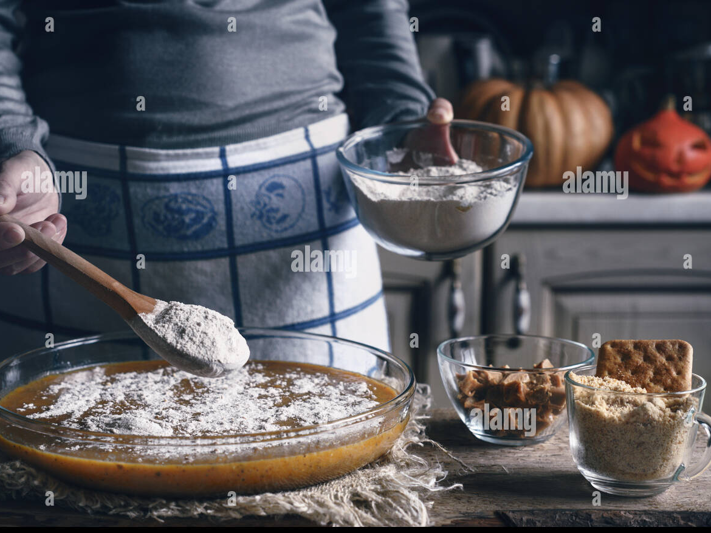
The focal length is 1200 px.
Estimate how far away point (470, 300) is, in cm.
173.3
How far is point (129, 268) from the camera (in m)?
1.132
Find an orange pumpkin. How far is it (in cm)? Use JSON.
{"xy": [546, 123], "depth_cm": 177.1}
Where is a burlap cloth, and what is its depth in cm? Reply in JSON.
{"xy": [315, 504], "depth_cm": 79.8}
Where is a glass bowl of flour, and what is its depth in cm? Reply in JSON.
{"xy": [435, 186], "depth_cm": 100.9}
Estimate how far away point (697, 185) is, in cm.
173.1
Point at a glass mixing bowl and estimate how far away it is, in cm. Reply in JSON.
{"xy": [200, 452], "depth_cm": 79.9}
